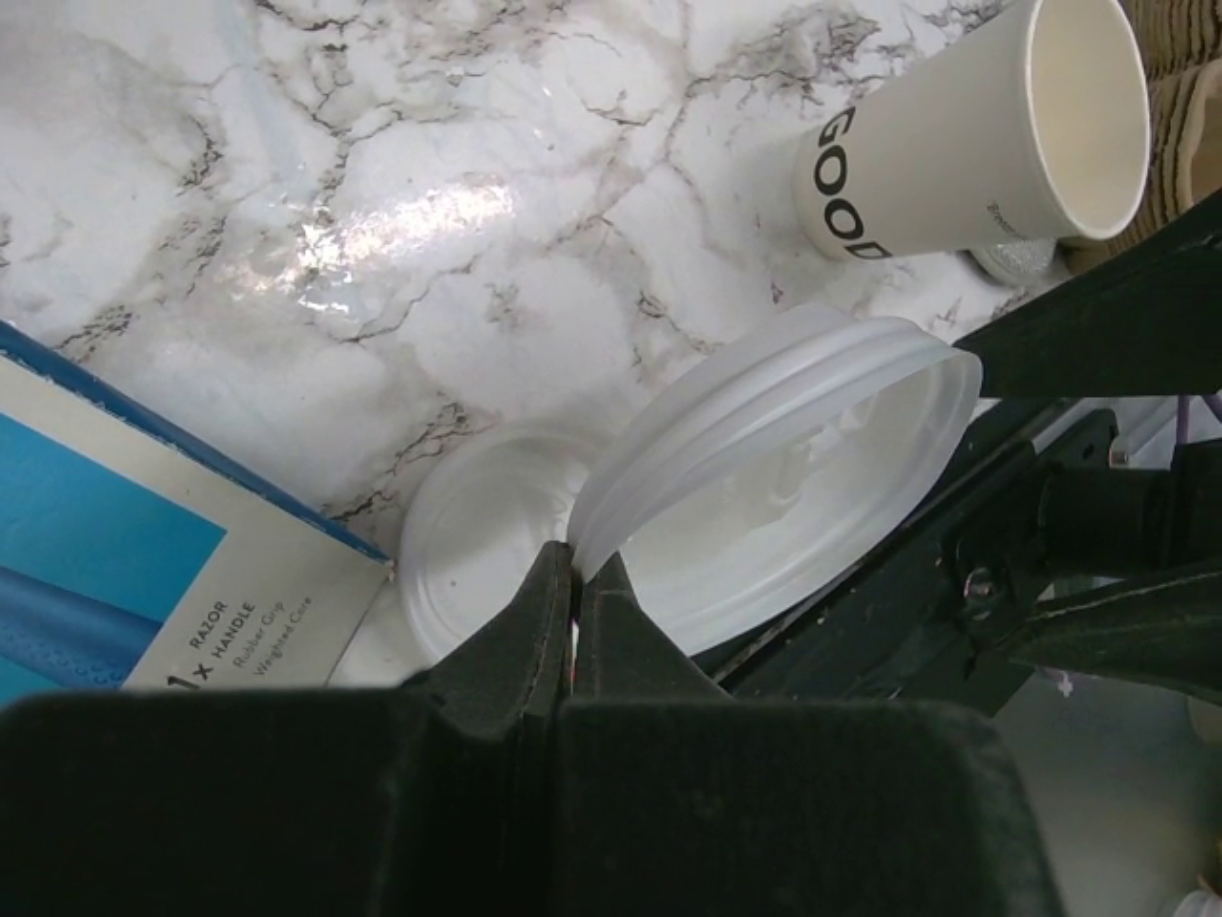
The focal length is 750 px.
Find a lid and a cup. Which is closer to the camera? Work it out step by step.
Lid: pixel (697, 514), depth ≈ 16.4 cm
Cup: pixel (1012, 134), depth ≈ 23.5 cm
Depths: 16.4 < 23.5
Answer: lid
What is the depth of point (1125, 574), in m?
0.397
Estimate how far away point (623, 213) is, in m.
0.278
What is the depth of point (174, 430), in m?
0.176
